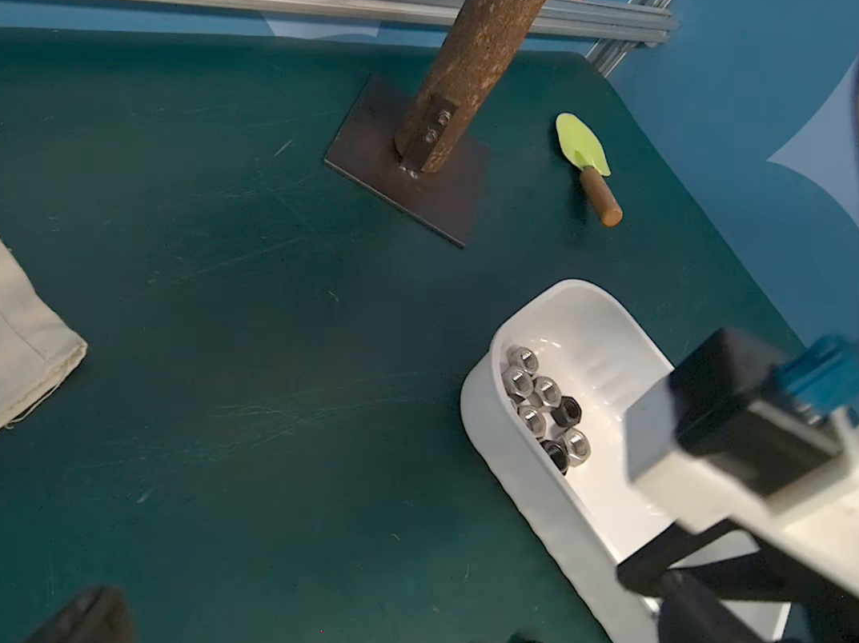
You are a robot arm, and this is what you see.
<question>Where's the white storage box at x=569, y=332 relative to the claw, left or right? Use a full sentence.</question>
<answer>Relative to the end effector, the white storage box at x=569, y=332 falls on the right.</answer>
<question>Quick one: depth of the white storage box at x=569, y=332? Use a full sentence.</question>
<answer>From where the picture was taken, the white storage box at x=569, y=332 is about 43.9 cm away.</answer>
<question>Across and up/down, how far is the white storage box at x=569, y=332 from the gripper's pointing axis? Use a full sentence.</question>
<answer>The alignment correction needed for the white storage box at x=569, y=332 in the end effector's frame is 14.4 cm right and 14.7 cm down.</answer>
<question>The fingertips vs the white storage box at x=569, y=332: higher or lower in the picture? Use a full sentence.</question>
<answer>The fingertips are lower in the picture.</answer>
